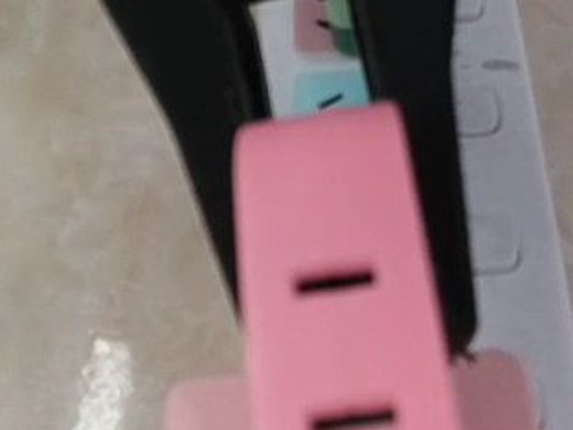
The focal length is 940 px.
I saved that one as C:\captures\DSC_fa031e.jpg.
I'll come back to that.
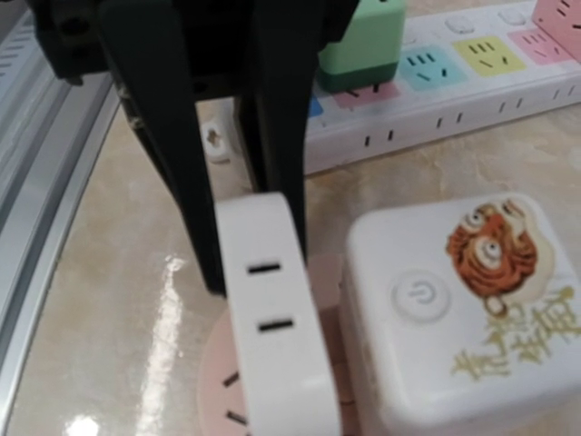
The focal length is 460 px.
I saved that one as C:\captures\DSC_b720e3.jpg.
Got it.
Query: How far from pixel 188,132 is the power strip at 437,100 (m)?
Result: about 0.157 m
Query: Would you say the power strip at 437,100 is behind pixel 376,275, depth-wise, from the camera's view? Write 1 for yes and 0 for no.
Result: 1
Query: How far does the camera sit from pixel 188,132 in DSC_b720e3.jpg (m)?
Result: about 0.111 m
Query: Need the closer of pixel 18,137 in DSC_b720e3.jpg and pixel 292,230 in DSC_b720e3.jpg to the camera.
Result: pixel 292,230 in DSC_b720e3.jpg
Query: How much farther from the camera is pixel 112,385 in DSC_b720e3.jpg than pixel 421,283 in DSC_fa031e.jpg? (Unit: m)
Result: 0.101 m
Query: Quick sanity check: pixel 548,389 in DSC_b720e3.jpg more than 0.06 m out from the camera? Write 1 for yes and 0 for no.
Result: 1
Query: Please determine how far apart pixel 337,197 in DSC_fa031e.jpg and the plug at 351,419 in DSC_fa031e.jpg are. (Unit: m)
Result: about 0.021 m
